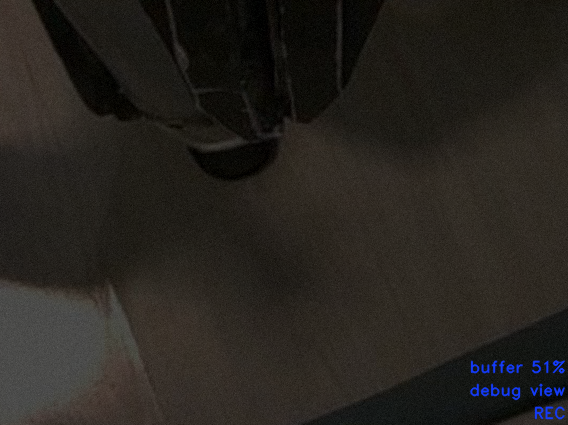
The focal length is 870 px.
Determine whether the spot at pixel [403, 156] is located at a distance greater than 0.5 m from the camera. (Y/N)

Y

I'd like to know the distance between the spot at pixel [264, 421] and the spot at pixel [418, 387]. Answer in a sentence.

The direct distance between the spot at pixel [264, 421] and the spot at pixel [418, 387] works out to 0.115 m.

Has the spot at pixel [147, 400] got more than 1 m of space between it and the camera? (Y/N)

N

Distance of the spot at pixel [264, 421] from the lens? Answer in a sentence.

Along the camera's viewing axis, the spot at pixel [264, 421] is 0.635 m out.

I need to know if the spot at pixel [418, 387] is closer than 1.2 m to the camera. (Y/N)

Y

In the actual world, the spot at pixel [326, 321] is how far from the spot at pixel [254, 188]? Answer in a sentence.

A straight line from the spot at pixel [326, 321] to the spot at pixel [254, 188] would be 0.115 m long.

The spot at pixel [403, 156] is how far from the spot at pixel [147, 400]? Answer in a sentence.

A straight line from the spot at pixel [147, 400] to the spot at pixel [403, 156] would be 0.265 m long.

